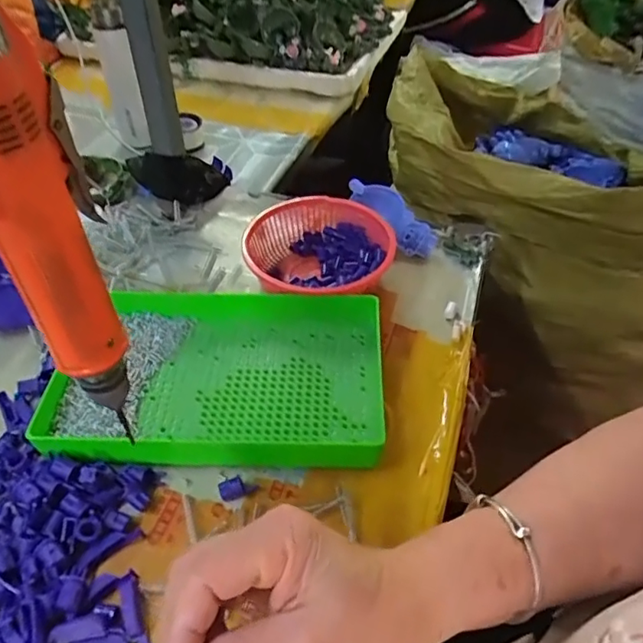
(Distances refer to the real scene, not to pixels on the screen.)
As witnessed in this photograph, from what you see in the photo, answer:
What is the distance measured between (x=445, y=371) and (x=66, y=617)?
31.4cm

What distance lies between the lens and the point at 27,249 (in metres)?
0.22

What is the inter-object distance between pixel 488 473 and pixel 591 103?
54.1cm

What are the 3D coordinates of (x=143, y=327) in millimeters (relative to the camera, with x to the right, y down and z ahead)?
(-149, 5, 477)

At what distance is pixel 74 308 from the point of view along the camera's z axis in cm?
24.2

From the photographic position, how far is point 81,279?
0.24 m

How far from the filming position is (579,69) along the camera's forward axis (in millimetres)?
811

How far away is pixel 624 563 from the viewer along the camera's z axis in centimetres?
30.5

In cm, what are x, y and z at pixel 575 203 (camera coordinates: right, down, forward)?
(24.4, -11.3, 54.7)

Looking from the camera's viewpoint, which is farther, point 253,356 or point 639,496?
point 253,356

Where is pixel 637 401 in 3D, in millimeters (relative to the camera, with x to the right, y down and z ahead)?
(368, 93, 663)

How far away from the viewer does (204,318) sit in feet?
1.60

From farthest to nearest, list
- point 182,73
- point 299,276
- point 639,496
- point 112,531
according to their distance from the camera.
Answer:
point 182,73, point 299,276, point 112,531, point 639,496

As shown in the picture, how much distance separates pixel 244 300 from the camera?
48.3 cm

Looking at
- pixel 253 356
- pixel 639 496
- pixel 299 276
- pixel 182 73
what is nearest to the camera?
pixel 639 496

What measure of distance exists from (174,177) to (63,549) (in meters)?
0.39

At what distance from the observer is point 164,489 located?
0.39 meters

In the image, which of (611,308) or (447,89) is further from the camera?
(447,89)

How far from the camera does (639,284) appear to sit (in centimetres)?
57.9

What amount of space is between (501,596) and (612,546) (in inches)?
2.94

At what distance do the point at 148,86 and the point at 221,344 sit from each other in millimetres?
259

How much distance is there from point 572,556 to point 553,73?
98.7cm

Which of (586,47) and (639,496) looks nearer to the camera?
(639,496)
